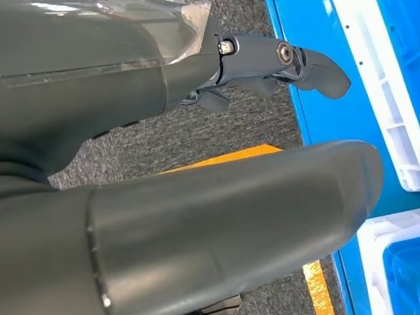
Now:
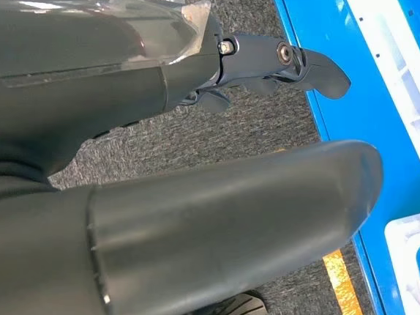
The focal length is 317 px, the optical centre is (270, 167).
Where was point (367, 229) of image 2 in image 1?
hidden
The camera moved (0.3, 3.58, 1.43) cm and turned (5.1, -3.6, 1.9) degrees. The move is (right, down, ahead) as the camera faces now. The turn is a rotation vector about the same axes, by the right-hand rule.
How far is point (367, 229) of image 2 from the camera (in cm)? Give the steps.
Same point in image 1: hidden, so can't triangulate
Depth by eye ≈ 39.2 cm
